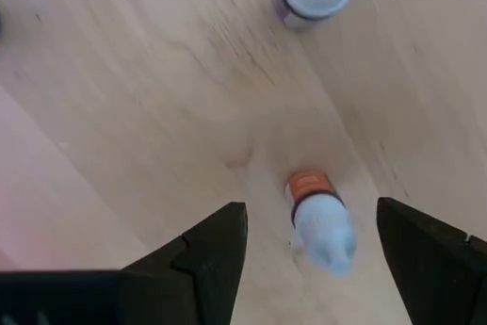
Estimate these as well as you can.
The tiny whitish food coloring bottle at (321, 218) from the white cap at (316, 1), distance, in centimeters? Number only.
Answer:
5.8
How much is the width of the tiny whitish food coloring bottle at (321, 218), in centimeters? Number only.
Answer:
1.7
